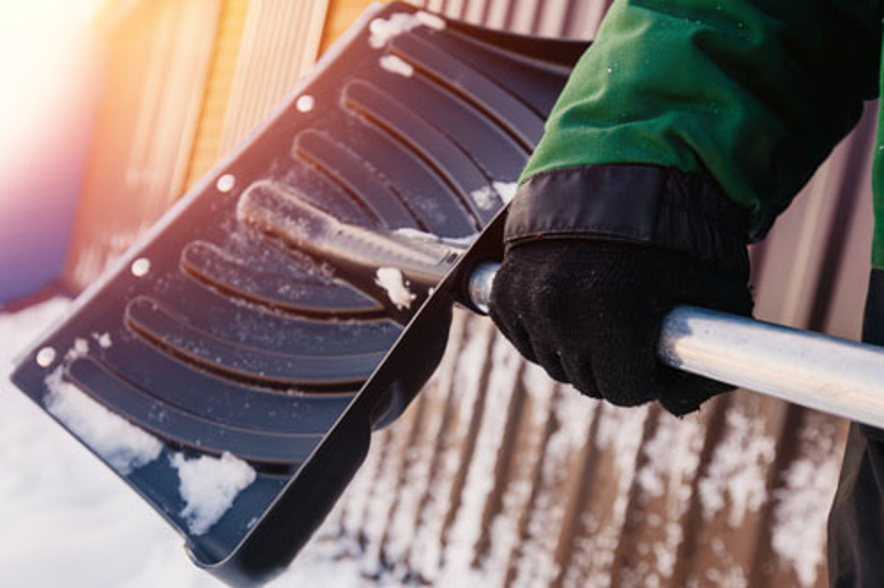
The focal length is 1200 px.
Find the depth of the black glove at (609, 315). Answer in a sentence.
The black glove at (609, 315) sits about 52.8 cm away.
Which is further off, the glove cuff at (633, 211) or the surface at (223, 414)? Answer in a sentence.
I'd go with the surface at (223, 414).
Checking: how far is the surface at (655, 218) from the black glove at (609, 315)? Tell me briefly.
Approximately 4.8 cm.
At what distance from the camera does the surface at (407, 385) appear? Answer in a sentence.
That's 64.7 cm.
